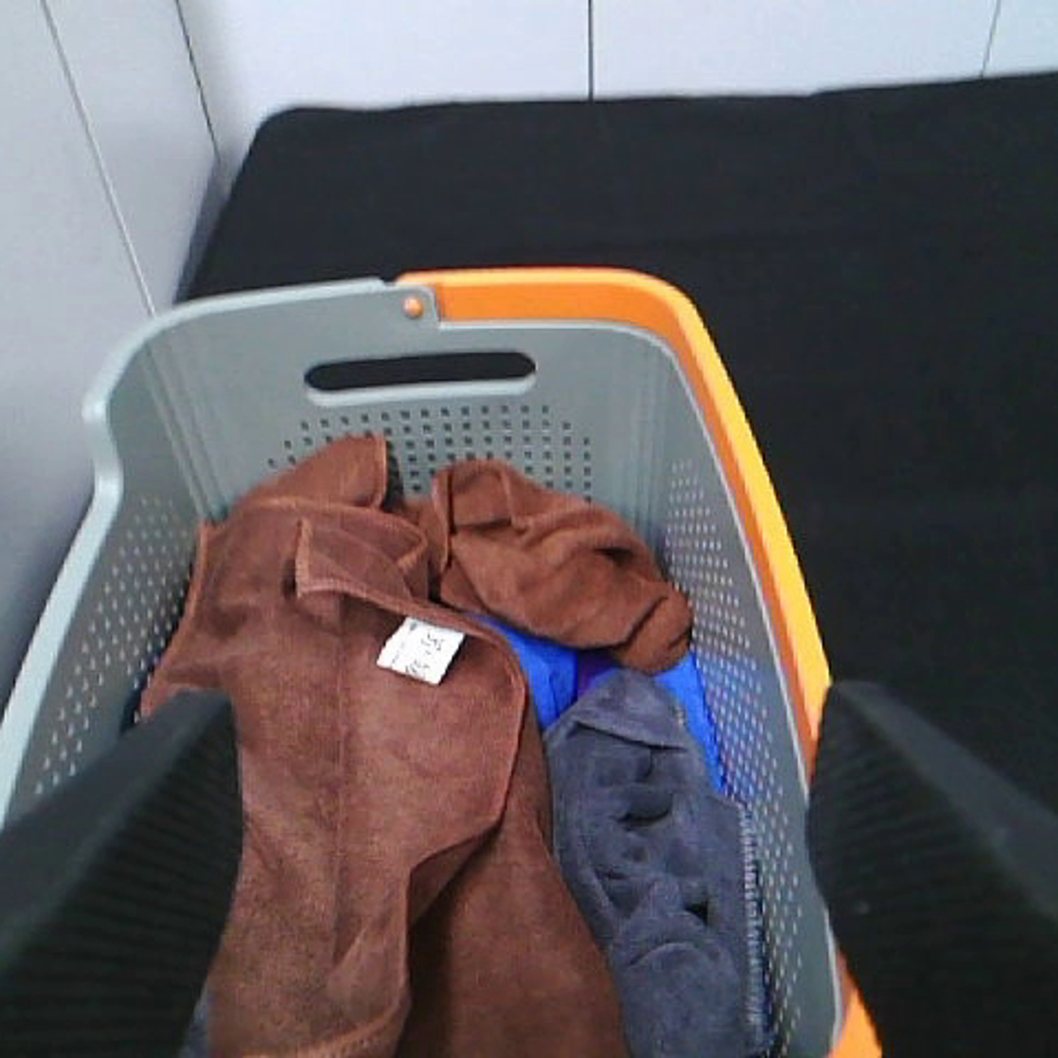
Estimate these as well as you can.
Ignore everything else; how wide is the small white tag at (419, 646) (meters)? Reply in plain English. The breadth of the small white tag at (419, 646) is about 0.029 meters.
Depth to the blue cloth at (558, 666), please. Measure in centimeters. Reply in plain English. The z-distance from the camera to the blue cloth at (558, 666) is 51.3 centimeters.
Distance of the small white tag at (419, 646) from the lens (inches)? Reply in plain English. In camera coordinates, the small white tag at (419, 646) has a depth of 17.9 inches.
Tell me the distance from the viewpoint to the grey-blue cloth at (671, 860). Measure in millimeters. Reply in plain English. Measured from the camera, the grey-blue cloth at (671, 860) is 412 millimeters away.
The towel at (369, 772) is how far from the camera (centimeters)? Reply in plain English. In this image, the depth of the towel at (369, 772) is roughly 41.2 centimeters.
